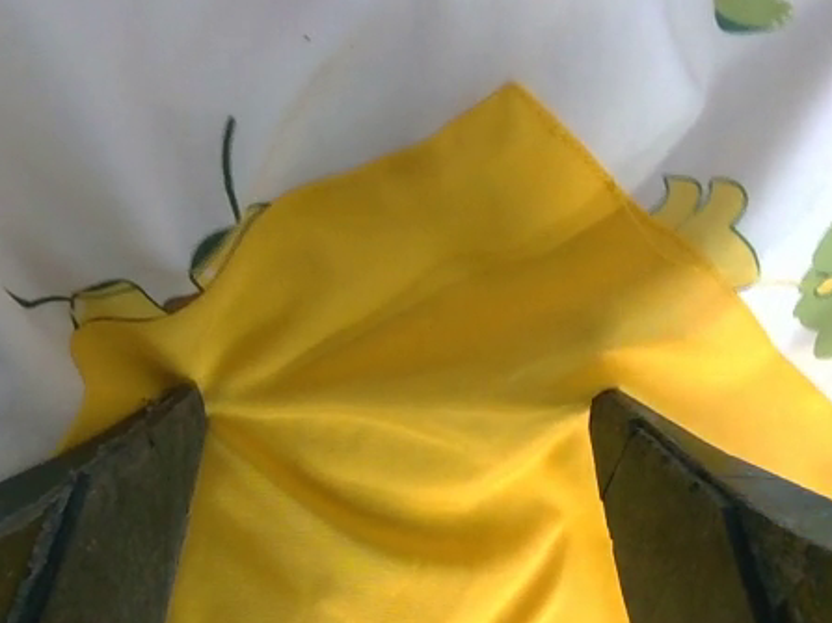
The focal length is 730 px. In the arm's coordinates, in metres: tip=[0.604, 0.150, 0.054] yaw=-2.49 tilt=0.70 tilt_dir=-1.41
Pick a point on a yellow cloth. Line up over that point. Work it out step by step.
Yellow cloth: pixel (397, 590)
Spot straight below the gripper: (397, 410)
Error right in the image: about 0.001 m
Error up in the image: about -0.046 m
Image right, in the arm's axes = (cos(yaw), sin(yaw)) = (cos(-2.49), sin(-2.49)) = (-0.795, -0.606)
Image up, in the arm's axes = (-sin(yaw), cos(yaw)) = (0.606, -0.795)
Move = error right * image right + error up * image up = 0.001 * (-0.795, -0.606) + (-0.046) * (0.606, -0.795) = (-0.029, 0.036) m
Goal = tip + move = (0.604, 0.150) + (-0.029, 0.036) = (0.575, 0.186) m
Length of the move = sqrt((-0.029)^2 + 0.036^2) = 0.046 m
Lined up before the move (within 0.02 m)? 0.046 >= 0.02, so no
